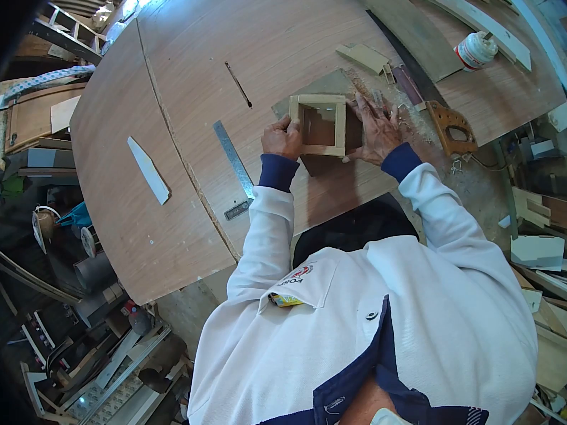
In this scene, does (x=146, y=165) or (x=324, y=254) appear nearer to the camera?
(x=324, y=254)

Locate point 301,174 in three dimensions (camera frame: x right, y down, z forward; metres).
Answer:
(0.043, -0.090, 0.520)

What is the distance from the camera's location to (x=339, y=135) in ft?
1.257

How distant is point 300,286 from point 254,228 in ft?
0.454

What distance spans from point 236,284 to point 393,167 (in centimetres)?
34.0

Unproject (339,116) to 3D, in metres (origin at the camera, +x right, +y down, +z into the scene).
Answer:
(0.102, -0.182, 0.375)

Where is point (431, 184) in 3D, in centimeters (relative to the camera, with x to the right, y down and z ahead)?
(24.6, -4.9, 30.5)

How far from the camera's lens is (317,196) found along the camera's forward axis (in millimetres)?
521

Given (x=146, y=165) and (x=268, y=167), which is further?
(x=146, y=165)

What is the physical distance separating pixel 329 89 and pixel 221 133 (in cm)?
29.7

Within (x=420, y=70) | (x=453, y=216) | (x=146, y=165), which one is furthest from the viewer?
(x=146, y=165)

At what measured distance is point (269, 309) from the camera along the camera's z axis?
28.0cm

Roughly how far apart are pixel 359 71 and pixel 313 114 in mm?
170

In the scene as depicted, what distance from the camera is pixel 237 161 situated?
0.553 m

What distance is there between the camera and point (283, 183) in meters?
0.383

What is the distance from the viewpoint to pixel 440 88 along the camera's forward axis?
37.0 centimetres

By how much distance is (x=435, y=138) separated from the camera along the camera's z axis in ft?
1.346

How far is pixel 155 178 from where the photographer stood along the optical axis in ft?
2.087

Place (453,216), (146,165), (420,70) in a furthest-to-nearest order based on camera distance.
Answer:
1. (146,165)
2. (420,70)
3. (453,216)

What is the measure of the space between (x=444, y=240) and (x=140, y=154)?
2.908 ft

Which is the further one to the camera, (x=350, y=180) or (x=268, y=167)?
(x=350, y=180)

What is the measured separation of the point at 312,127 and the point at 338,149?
92 millimetres

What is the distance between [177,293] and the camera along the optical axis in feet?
6.239
